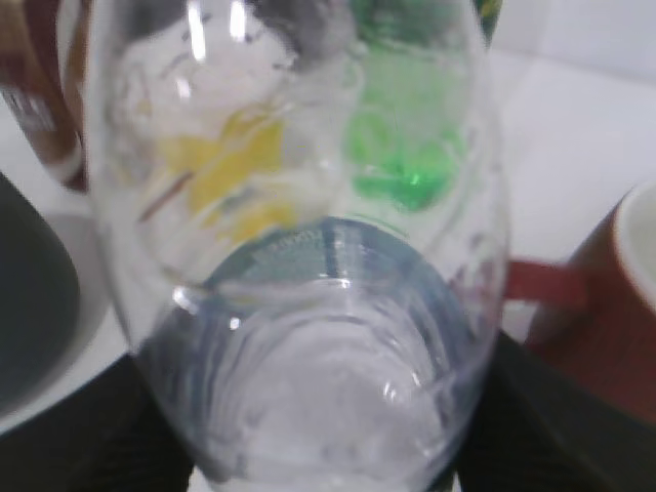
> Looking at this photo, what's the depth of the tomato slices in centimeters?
I don't see the tomato slices anywhere in the frame.
> Give the pixel coordinates of the red mug.
x=615, y=309
